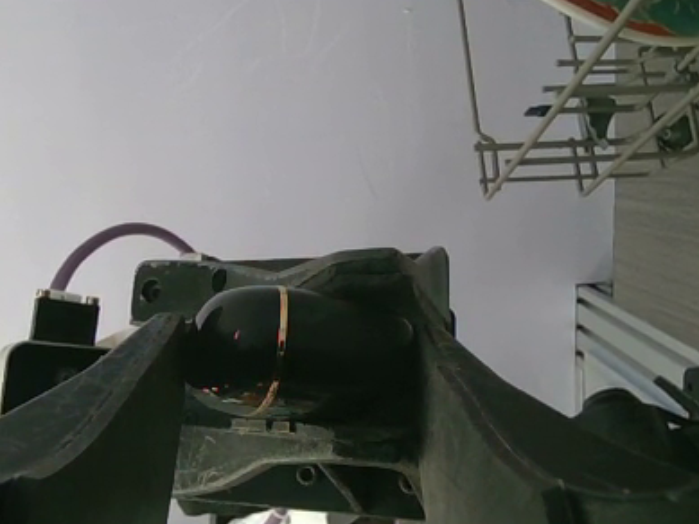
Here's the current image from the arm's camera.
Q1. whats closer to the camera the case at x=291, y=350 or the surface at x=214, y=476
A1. The case at x=291, y=350

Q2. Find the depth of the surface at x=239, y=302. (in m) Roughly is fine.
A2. 0.13 metres

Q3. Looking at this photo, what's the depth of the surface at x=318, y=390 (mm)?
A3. 129 millimetres

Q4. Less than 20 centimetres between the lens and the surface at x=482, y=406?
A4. Yes

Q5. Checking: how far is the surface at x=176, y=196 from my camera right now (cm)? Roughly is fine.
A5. 69 centimetres

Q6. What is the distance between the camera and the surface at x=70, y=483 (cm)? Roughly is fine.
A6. 8 centimetres

